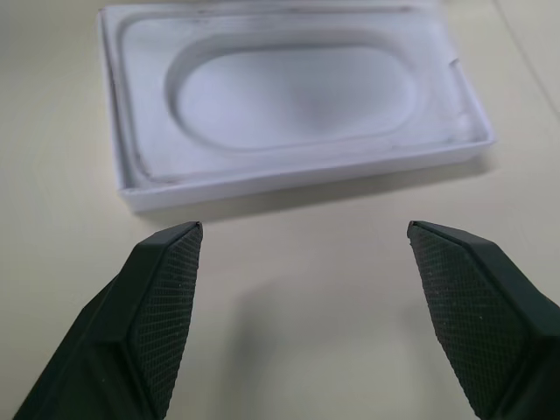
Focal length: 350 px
In this image, is the surface at (476,135) over 50 cm away from the camera? True or false?
False.

In this image, is the surface at (489,292) over 4.5 cm away from the camera? True or false?
True.

In this image, is the surface at (398,77) over 30 cm away from the camera? True or false?
False.

In this image, is the surface at (205,138) over 7 cm away from the camera? True or false?
True.

In this image, is the surface at (192,164) over 10 cm away from the camera? True or false?
True.

In this image, is the surface at (414,56) over 10 cm away from the camera? True or false?
True.

what's the real distance the surface at (476,135) to the surface at (414,56)
Answer in cm.
6.1 cm.

